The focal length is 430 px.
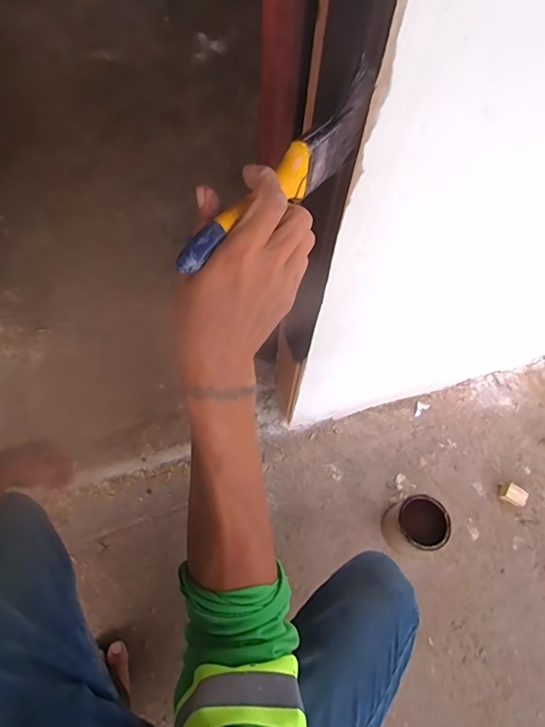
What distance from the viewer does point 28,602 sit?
18.92 inches

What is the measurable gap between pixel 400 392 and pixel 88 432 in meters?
0.697

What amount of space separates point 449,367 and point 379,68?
0.855 meters

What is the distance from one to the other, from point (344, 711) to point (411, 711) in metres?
0.355

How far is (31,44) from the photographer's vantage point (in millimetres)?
1556

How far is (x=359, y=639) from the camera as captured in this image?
537mm

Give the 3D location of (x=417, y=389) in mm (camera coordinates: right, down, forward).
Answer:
(348, 63, 1022)

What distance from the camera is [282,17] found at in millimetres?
379

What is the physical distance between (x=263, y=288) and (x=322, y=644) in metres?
0.480

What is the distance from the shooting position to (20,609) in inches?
18.63

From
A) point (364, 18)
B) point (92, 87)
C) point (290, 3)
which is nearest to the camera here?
point (364, 18)

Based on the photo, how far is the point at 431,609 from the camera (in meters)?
0.825

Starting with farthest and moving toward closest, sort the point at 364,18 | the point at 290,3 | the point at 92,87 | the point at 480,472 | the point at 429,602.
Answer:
the point at 92,87 > the point at 480,472 > the point at 429,602 > the point at 290,3 > the point at 364,18

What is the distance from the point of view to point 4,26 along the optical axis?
1.579 meters

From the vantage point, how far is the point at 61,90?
4.744 feet

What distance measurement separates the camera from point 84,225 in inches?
44.61

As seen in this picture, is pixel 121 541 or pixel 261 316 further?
pixel 121 541

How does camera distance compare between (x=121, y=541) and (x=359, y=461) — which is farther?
(x=359, y=461)

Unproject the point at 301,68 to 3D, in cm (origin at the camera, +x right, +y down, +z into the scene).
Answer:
(2.7, -27.8, 40.2)

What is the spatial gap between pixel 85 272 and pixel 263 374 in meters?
0.517

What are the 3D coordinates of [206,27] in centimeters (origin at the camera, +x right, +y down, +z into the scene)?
(-25.2, -129.0, 163.6)

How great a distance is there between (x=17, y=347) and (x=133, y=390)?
0.977 feet
